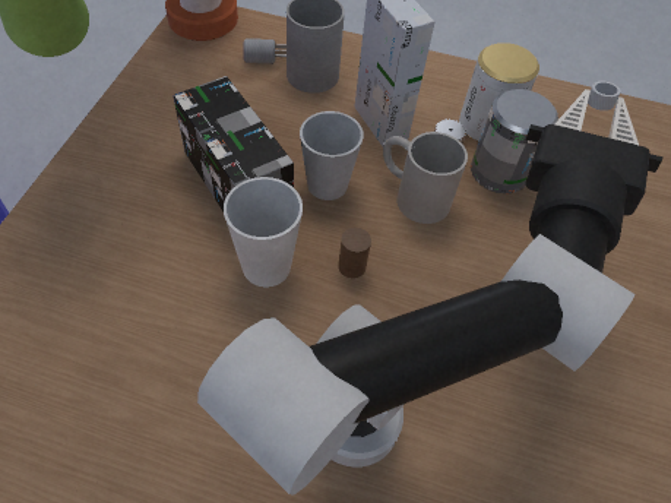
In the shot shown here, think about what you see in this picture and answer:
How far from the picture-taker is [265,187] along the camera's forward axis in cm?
61.8

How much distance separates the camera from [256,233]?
66.8cm

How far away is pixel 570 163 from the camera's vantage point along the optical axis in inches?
19.06

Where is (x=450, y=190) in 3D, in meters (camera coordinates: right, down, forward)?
(0.130, -0.069, 0.685)

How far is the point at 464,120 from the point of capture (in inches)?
31.61

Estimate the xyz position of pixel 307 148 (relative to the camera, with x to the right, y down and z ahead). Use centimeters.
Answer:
(-3.1, -11.4, 66.3)

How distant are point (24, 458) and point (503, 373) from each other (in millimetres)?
469

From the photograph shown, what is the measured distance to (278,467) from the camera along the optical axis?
0.31 metres

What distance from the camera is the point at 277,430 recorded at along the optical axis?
307 millimetres

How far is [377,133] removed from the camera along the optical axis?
2.599ft

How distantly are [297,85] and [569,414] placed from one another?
1.768 ft

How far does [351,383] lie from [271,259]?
29.0cm

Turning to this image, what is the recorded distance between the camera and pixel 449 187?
67.7 centimetres

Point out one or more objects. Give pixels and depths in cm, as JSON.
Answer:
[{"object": "cylinder", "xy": [354, 252], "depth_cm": 63.4}, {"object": "cup", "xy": [329, 141], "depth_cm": 72.7}, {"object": "box", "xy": [392, 60], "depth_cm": 69.0}, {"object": "cap", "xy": [603, 95], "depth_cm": 57.7}]
